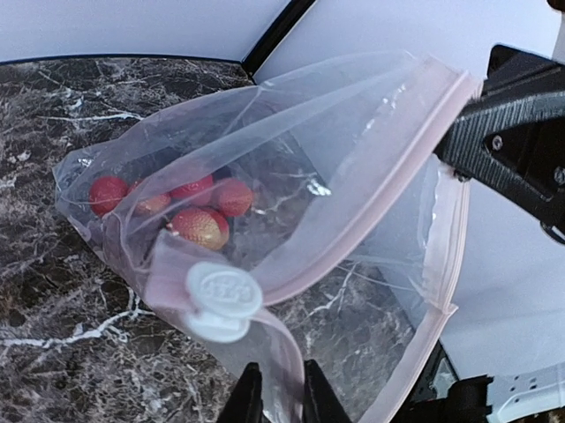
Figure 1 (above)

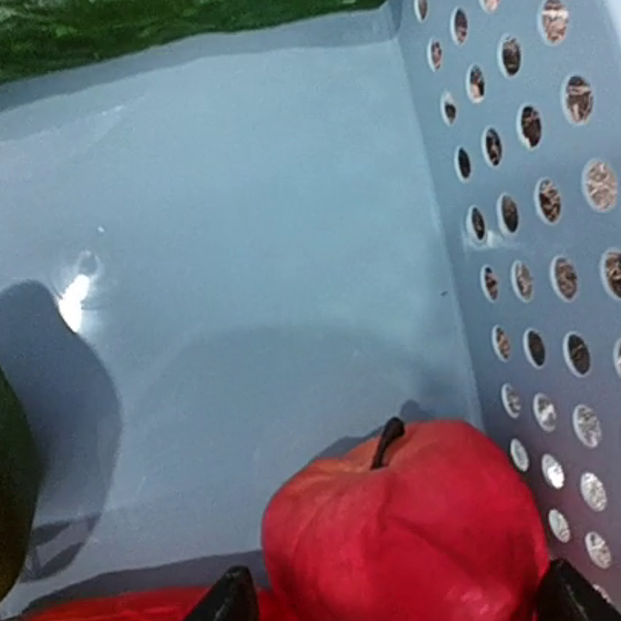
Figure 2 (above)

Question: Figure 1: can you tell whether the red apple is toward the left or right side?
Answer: left

